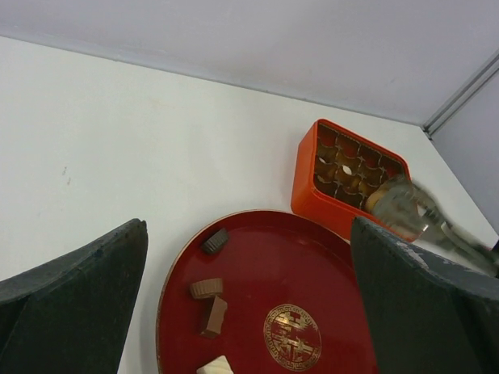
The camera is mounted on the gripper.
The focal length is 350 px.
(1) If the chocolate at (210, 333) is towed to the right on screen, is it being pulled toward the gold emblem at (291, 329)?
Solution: yes
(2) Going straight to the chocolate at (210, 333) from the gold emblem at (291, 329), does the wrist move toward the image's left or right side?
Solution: left
